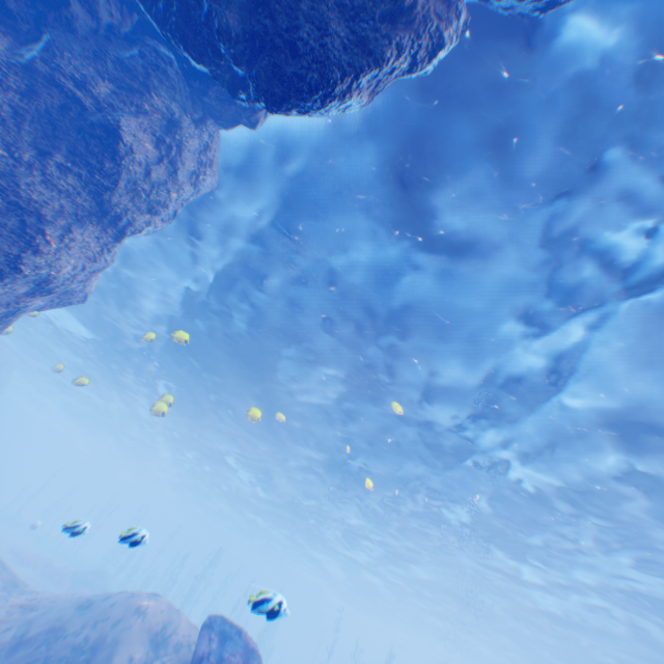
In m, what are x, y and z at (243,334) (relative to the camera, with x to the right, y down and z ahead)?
(-4.22, 0.12, 15.80)

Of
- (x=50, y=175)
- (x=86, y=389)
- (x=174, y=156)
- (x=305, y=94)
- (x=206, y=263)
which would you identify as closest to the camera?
(x=305, y=94)

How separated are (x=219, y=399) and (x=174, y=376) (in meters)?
3.57

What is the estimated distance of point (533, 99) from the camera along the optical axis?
20.8ft

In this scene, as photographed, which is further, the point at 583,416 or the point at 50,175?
the point at 583,416

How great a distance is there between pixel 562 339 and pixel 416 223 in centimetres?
527

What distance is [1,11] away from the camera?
5.88 metres

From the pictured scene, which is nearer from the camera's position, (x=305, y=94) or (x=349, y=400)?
(x=305, y=94)

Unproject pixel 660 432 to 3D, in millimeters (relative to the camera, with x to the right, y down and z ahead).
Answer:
(9883, 3013, 9992)

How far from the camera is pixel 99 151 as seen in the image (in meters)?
6.93

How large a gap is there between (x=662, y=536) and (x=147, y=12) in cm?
2209

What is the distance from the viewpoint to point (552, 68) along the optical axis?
235 inches

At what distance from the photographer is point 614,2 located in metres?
5.23

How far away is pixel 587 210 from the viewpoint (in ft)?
23.4

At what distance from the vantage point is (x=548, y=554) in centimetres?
1773

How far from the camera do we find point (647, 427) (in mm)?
10078

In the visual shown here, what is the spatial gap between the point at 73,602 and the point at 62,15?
47.9ft

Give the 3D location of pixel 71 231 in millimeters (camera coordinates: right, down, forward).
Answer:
(-5726, -2197, 7285)

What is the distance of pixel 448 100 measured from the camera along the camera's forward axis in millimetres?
6867

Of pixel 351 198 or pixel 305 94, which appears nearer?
pixel 305 94

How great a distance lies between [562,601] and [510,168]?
26.9 meters

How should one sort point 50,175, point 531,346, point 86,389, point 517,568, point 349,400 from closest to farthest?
point 50,175
point 531,346
point 349,400
point 517,568
point 86,389

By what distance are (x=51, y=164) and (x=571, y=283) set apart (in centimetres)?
1192
